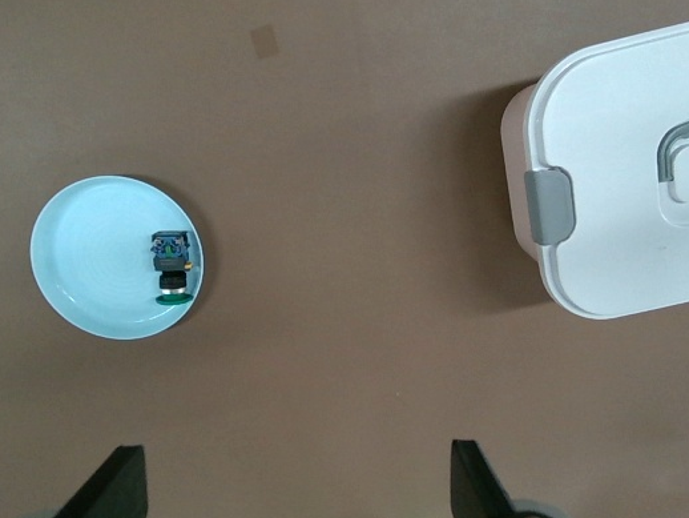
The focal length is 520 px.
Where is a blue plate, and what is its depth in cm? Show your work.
Location: (92, 236)
Endpoints: (31, 257), (202, 257)
Size in pixels = 202 - 31 = 171 px
Physical size: about 18.4 cm
Distance = focal length * physical size / size in pixels = 520 * 18.4 / 171 = 56.0 cm
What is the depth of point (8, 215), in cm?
55.5
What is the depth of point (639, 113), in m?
0.41
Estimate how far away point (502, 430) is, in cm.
65.7
